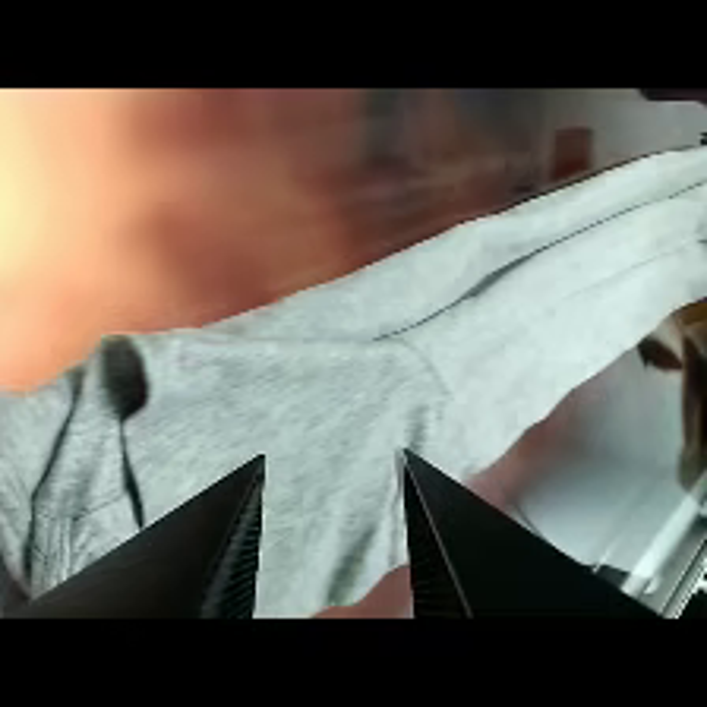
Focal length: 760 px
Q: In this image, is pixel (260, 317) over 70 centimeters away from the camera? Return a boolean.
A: False
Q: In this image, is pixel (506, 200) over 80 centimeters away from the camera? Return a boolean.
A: False
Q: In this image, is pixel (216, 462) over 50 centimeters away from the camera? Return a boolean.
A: False
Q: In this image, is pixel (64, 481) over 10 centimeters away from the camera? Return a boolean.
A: True
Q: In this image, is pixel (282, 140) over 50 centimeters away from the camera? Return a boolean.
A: False
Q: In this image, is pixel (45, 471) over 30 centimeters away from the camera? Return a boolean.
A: False
